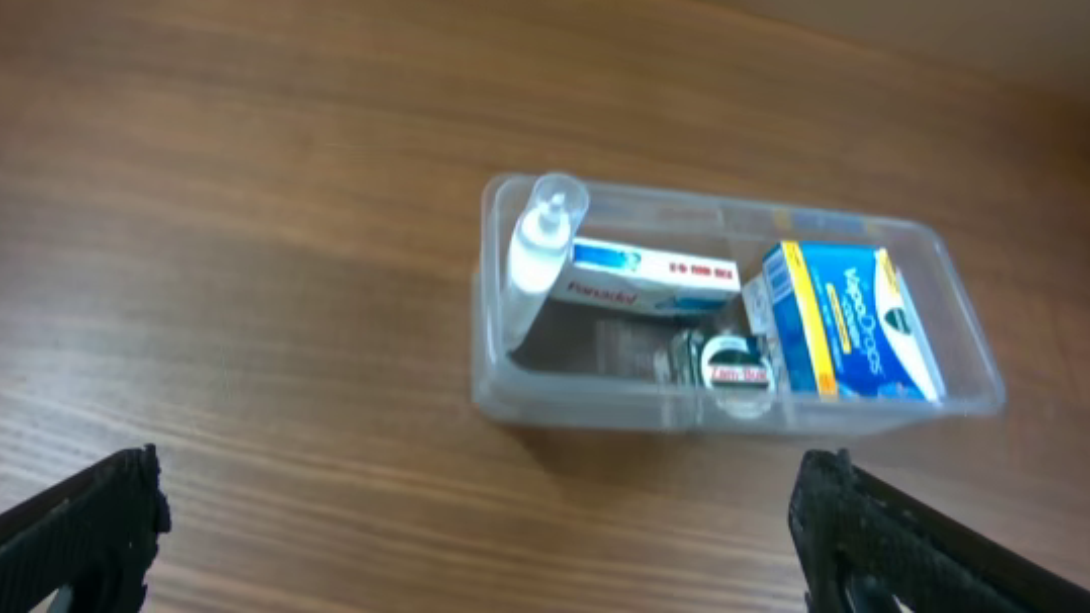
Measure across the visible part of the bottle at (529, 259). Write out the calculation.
Actual span ≈ 3.0 cm
Opposite edges: (507, 251), (558, 271)
Span in pixels = √((558 - 507)² + (271 - 251)²) = 55 px
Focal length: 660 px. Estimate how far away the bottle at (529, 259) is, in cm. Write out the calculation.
Distance = focal length × actual span / span in pixels = 660 × 3.0 / 55 = 36.0 cm
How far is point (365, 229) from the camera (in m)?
0.46
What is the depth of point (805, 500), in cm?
9.2
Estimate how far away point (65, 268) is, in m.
0.41
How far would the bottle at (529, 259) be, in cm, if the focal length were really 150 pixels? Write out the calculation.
Distance = focal length × actual span / span in pixels = 150 × 3.0 / 55 = 8.2 cm
